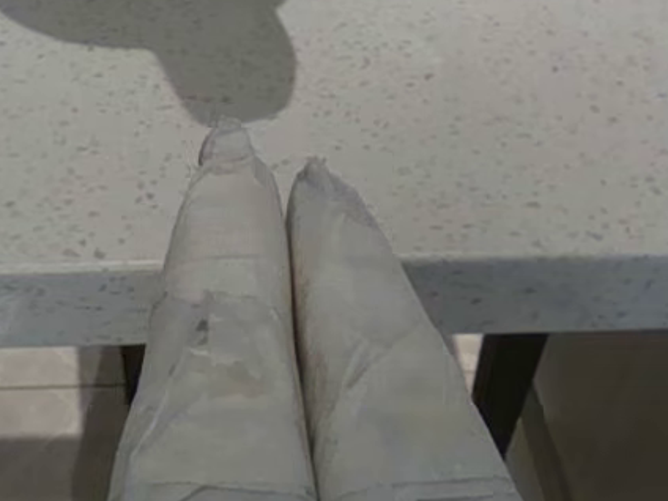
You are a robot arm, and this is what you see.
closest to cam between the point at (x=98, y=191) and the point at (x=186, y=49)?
point at (x=98, y=191)
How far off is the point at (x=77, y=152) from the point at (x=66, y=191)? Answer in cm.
2.1
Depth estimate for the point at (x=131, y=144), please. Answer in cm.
36.2
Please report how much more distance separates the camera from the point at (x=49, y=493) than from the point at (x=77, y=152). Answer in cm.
82.1
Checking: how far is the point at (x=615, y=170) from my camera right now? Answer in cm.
38.6
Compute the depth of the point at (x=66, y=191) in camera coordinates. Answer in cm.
34.2
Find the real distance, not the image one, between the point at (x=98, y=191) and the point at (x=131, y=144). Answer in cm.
2.7
